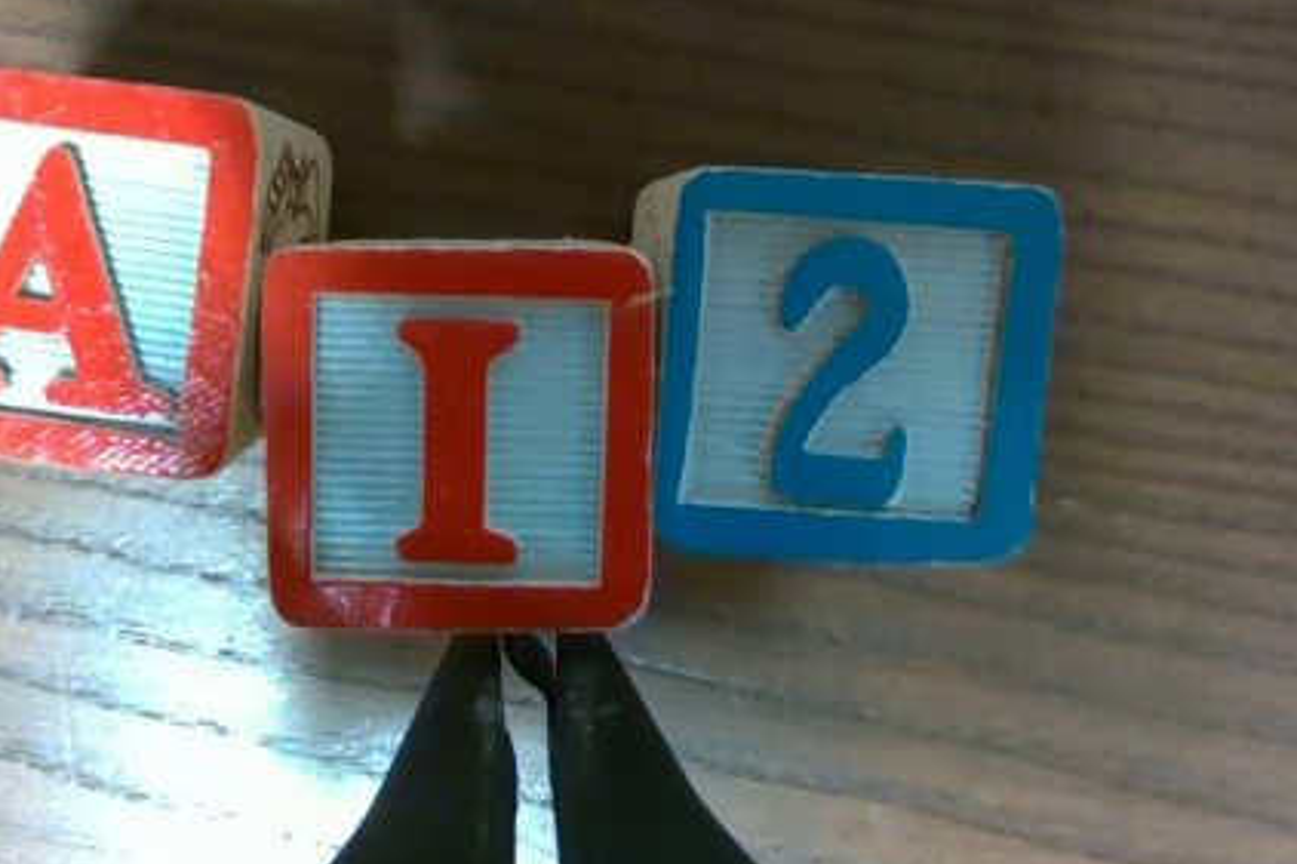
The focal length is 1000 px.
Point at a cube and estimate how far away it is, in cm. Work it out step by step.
Location: (859, 284)
Endpoints: (830, 560), (852, 176)
Apparent size = √((852 - 830)² + (560 - 176)²) = 385 px
Actual size ≈ 3.0 cm
Depth = focal length · actual size / apparent size = 1000 · 3.0 / 385 = 7.8 cm
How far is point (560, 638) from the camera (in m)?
0.084
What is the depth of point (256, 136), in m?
0.075
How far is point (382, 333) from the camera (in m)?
0.077
